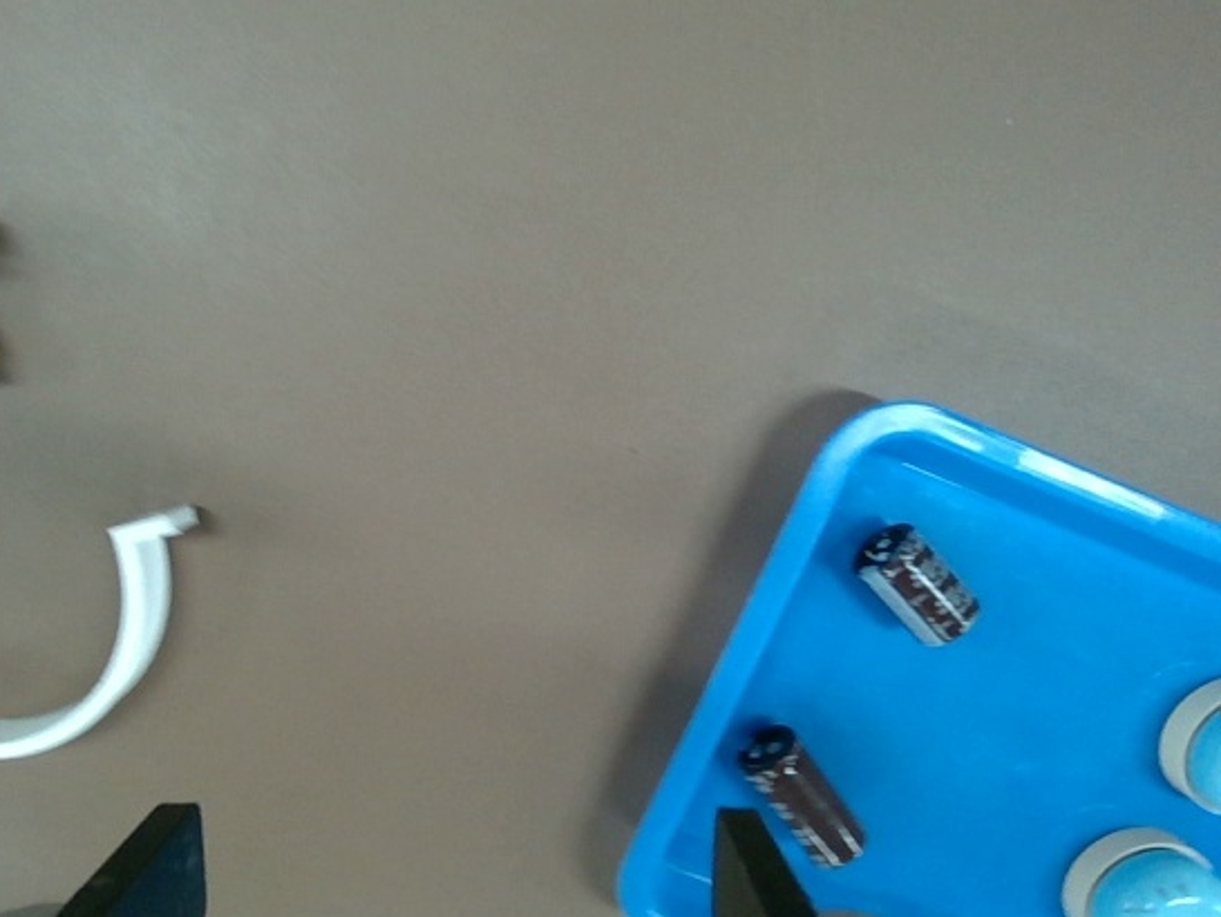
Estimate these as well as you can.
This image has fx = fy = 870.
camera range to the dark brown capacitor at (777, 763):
14.7 inches
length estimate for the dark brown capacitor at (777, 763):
2.7 inches
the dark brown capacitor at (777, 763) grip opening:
1.0 inches
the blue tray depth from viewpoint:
15.8 inches
